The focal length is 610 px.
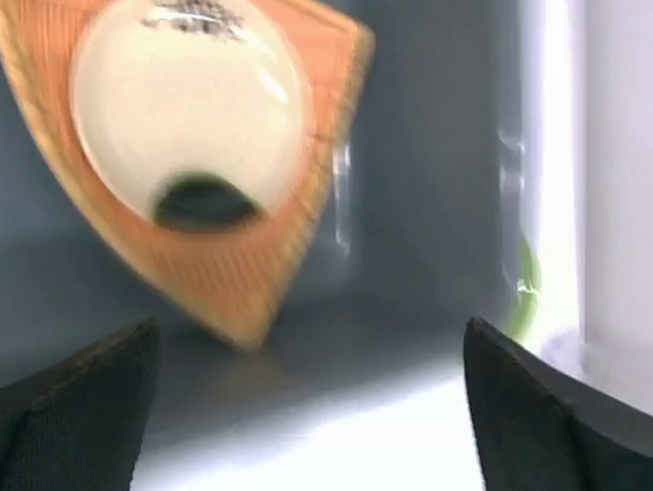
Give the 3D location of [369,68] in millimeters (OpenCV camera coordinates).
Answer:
(30, -126, 436)

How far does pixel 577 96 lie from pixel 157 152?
1.614ft

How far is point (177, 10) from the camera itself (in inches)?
13.96

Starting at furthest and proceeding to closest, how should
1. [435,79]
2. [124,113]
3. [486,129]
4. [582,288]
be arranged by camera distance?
[582,288] → [435,79] → [486,129] → [124,113]

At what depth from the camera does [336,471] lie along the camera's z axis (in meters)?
0.496

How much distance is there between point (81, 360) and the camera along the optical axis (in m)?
0.110

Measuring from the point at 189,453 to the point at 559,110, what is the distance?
0.542m

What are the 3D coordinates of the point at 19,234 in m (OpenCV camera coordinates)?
(-0.169, -0.006, 0.335)

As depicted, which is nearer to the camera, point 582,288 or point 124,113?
point 124,113

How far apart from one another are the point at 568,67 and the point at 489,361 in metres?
0.610

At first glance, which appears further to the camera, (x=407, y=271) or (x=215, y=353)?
(x=407, y=271)

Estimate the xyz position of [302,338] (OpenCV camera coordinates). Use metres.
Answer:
(-0.015, 0.058, 0.378)

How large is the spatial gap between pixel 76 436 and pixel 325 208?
1.186 feet

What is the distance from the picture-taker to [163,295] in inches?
15.30

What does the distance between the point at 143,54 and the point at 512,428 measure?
0.312 meters

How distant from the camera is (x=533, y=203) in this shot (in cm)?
62.7

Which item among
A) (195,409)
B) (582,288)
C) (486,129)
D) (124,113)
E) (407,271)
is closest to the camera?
(195,409)

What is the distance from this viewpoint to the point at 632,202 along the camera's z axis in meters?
0.643

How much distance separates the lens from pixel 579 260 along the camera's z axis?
69.0cm

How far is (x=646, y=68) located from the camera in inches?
23.98

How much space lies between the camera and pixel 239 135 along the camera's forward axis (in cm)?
38.7

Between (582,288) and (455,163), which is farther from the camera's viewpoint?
(582,288)

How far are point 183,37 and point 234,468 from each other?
294 millimetres
